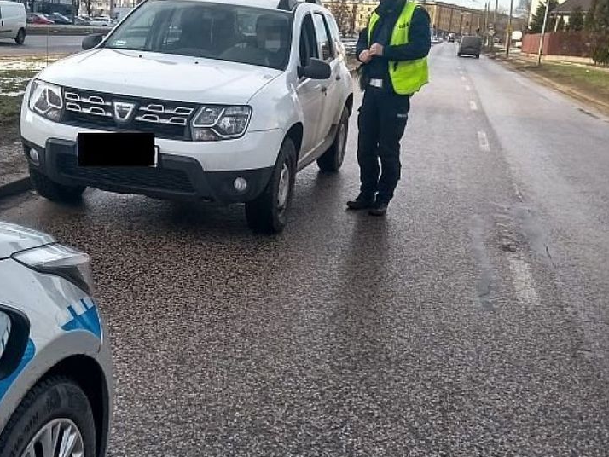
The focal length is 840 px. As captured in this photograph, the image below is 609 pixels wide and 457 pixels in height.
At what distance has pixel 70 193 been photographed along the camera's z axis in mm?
7208

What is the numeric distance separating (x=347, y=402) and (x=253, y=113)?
2.85 meters

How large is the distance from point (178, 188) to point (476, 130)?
34.9 ft

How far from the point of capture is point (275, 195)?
655 centimetres

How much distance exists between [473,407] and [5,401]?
244 cm

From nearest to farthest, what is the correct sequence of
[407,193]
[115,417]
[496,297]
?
[115,417], [496,297], [407,193]

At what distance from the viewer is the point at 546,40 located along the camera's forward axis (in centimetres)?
8069

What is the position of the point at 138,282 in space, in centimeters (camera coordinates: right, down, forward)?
(-108, 35, 539)

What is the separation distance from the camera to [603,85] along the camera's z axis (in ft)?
105

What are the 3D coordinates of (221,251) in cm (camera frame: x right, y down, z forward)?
(-63, 18, 628)

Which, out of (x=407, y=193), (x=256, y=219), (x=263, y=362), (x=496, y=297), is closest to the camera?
(x=263, y=362)

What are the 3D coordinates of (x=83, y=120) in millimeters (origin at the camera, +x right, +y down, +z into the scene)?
(-1616, -786, 6101)

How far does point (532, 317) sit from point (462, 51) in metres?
69.9

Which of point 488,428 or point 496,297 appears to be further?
point 496,297

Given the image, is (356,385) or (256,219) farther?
(256,219)

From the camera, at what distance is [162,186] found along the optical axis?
6.01 metres

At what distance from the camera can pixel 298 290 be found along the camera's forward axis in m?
5.49

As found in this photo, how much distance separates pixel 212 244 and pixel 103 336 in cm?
391

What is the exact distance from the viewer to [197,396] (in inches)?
149

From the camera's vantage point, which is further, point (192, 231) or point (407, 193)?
point (407, 193)

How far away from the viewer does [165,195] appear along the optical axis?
606cm

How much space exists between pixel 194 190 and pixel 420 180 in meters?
4.58

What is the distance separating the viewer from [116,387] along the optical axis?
3855mm
